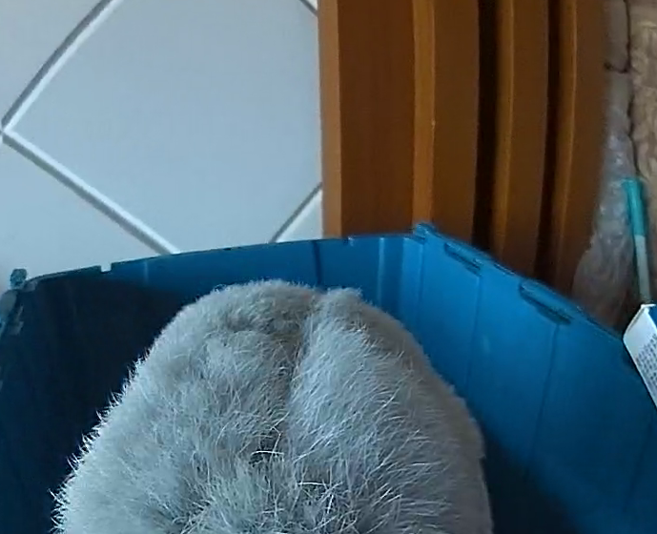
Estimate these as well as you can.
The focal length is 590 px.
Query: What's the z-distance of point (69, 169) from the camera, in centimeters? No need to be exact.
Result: Looks like 74 centimeters.
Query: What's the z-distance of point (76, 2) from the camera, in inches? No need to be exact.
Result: That's 27 inches.
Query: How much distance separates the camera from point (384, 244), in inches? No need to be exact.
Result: It's roughly 24 inches from the lens.
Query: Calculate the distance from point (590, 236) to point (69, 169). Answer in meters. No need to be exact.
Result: About 0.86 meters apart.
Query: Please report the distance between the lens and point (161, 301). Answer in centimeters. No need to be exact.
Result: Estimated at 53 centimeters.
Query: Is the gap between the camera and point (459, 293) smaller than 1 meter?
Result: Yes.
